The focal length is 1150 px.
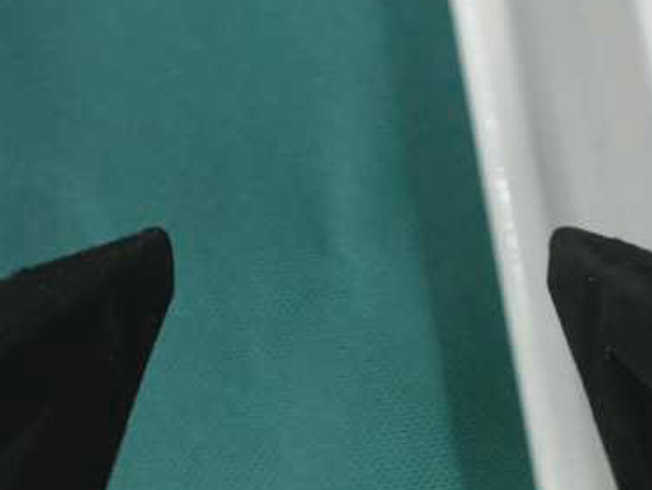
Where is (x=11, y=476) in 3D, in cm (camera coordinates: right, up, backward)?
(-3.4, -2.5, -12.5)

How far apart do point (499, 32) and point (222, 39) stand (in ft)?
0.23

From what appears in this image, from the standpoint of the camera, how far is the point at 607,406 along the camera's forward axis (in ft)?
0.44

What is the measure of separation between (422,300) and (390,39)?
5.5 centimetres

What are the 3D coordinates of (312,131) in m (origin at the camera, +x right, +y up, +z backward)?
(-0.003, 0.023, -0.235)

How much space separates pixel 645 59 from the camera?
232mm

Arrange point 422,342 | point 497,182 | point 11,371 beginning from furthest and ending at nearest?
point 422,342 > point 497,182 > point 11,371

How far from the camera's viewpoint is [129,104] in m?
0.24

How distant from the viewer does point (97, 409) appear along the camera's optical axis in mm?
132

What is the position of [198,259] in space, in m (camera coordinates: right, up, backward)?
(-0.026, -0.003, -0.232)

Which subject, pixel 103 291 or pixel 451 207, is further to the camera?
pixel 451 207

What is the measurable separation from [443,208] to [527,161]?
0.143 ft

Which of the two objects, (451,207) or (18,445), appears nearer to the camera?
(18,445)

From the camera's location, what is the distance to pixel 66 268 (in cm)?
13.2

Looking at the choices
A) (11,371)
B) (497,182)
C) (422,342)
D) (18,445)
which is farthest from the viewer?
(422,342)

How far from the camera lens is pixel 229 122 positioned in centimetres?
23.6

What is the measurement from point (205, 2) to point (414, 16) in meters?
0.04

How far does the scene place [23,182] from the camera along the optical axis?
9.36 inches

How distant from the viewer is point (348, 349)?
227 millimetres

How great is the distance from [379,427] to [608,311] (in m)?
0.10

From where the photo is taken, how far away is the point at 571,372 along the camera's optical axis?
0.18 meters

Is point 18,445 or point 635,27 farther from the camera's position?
point 635,27

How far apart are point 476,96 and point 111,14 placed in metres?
0.09
